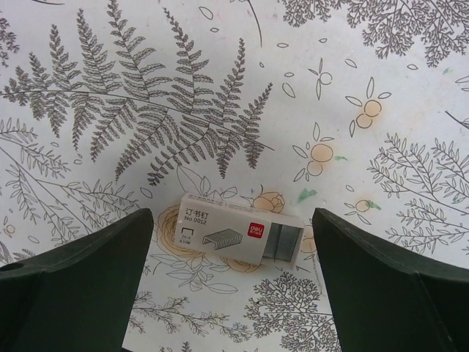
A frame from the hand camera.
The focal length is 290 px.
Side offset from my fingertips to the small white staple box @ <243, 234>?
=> Right by 0.7 cm
